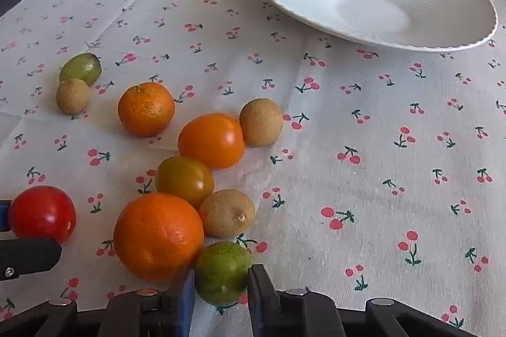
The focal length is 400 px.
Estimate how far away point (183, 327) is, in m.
0.096
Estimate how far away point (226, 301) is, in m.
0.141
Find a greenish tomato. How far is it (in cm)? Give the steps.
Position in the image: (185, 177)
Endpoints: (158, 166), (214, 191)
Span in pixels = sqrt((214 - 158)^2 + (191 - 166)^2) = 61 px
Real span ≈ 3.3 cm
Depth = focal length * real span / span in pixels = 400 * 3.3 / 61 = 21.6 cm
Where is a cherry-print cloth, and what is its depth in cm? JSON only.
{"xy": [434, 183], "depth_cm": 20.9}
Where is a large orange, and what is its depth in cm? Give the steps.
Position in the image: (159, 235)
Endpoints: (133, 273), (181, 198)
Span in pixels = sqrt((181 - 133)^2 + (273 - 198)^2) = 89 px
Real span ≈ 4.2 cm
Depth = focal length * real span / span in pixels = 400 * 4.2 / 89 = 18.9 cm
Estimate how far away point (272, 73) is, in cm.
28.3
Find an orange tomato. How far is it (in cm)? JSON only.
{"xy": [211, 140], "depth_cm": 21.7}
